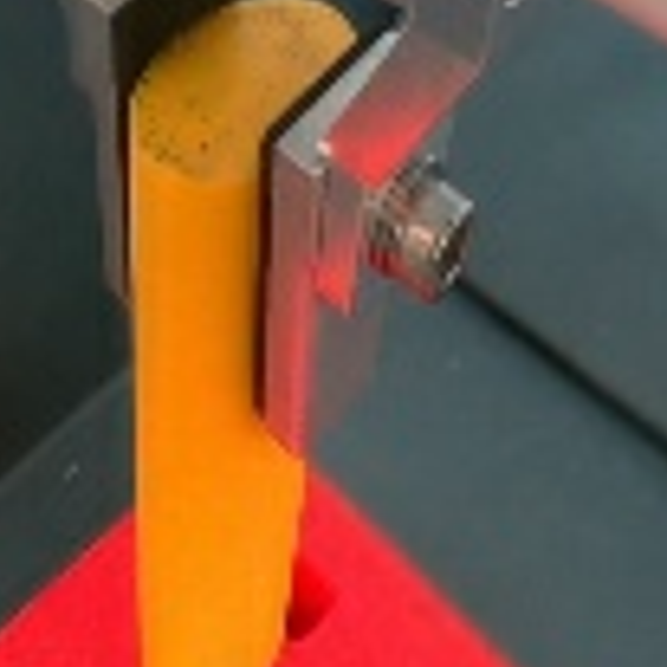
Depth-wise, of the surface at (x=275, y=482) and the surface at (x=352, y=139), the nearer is the surface at (x=352, y=139).
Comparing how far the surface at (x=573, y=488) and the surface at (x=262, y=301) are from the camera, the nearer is the surface at (x=262, y=301).
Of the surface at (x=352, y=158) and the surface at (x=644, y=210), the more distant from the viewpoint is the surface at (x=644, y=210).
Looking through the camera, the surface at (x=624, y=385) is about 0.401 m away.
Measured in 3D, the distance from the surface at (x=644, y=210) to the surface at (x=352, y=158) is 0.311 m.
